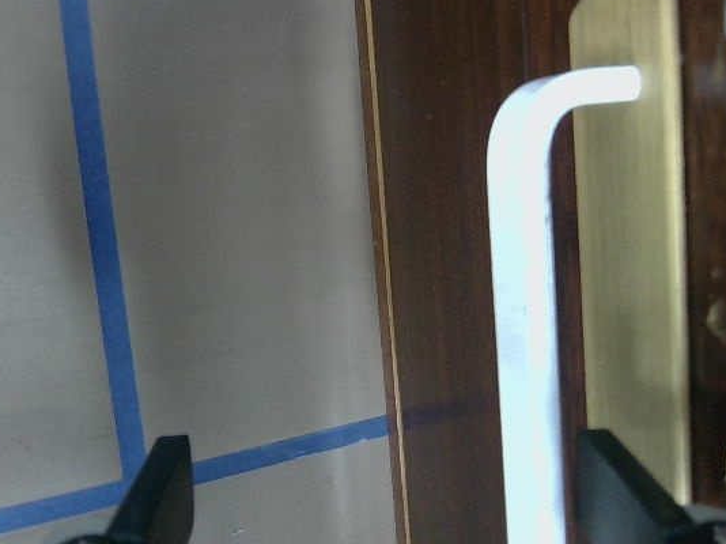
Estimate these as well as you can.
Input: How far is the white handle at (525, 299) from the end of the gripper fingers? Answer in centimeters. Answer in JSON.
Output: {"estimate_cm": 5.9}
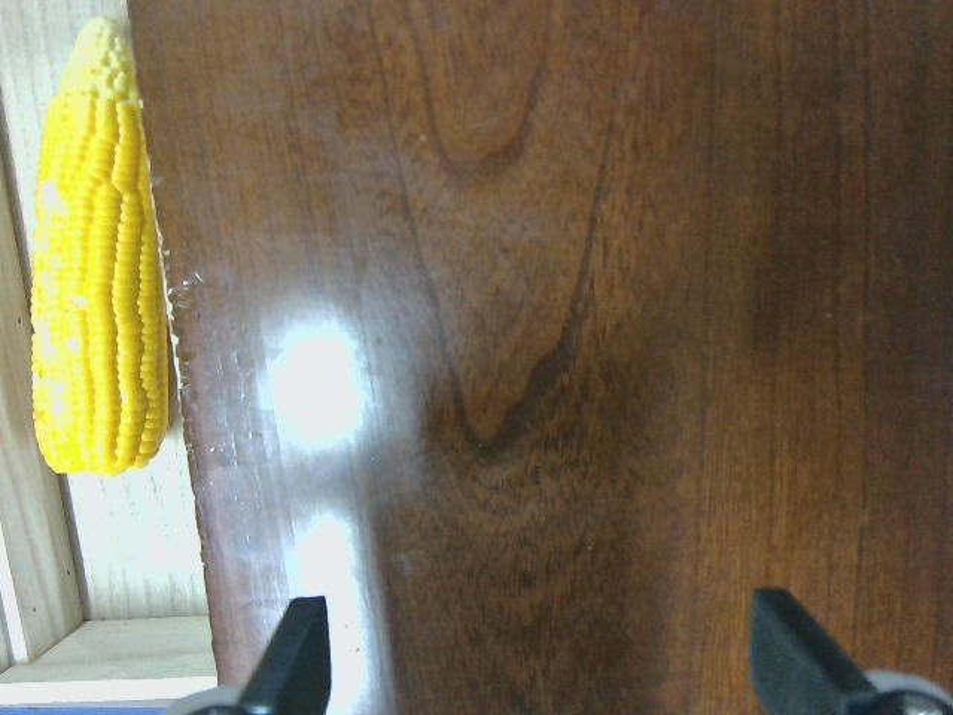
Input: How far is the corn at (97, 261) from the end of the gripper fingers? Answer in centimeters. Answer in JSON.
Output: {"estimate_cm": 21.5}
